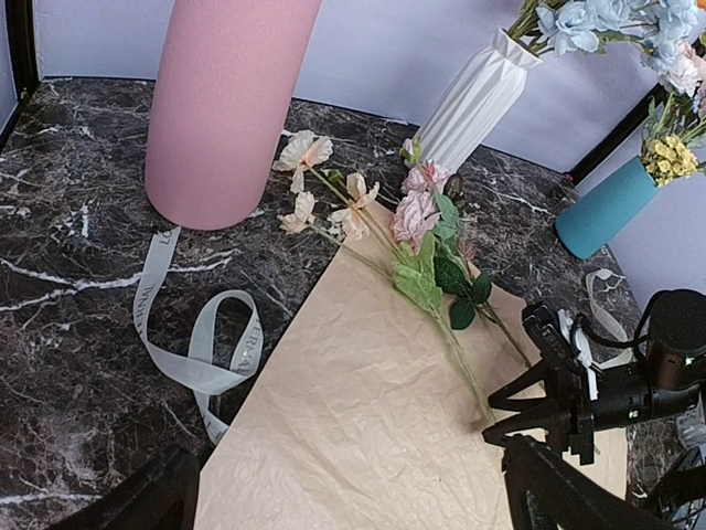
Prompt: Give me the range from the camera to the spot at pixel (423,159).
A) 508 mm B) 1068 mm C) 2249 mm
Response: A) 508 mm

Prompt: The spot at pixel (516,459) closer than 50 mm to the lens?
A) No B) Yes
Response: A) No

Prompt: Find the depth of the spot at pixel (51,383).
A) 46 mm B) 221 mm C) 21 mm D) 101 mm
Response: B) 221 mm

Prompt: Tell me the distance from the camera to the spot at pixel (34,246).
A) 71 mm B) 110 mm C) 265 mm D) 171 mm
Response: C) 265 mm

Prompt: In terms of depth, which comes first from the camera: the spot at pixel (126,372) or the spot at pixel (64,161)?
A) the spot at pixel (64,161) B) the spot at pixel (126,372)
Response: B) the spot at pixel (126,372)

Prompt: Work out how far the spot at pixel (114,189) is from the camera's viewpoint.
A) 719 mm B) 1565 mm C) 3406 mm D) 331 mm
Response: D) 331 mm

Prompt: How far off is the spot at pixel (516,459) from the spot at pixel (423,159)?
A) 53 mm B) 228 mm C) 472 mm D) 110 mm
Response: C) 472 mm

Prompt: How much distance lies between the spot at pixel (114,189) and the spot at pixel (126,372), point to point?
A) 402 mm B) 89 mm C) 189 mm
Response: C) 189 mm

